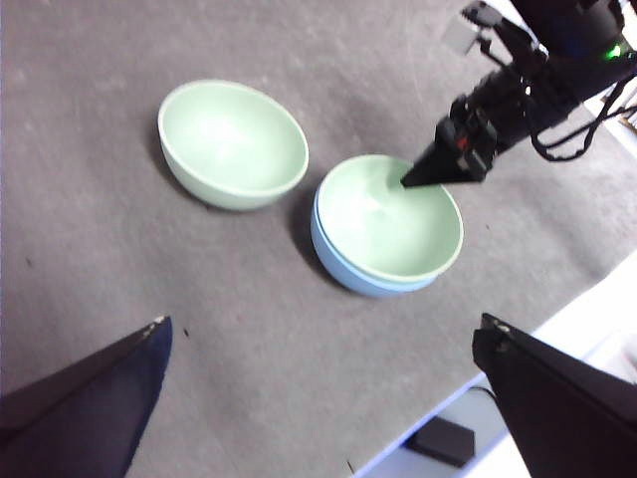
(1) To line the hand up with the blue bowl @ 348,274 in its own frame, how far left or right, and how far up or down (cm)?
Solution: Right by 2.0 centimetres; down by 9.2 centimetres
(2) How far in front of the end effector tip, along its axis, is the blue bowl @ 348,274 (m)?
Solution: Around 0.238 metres
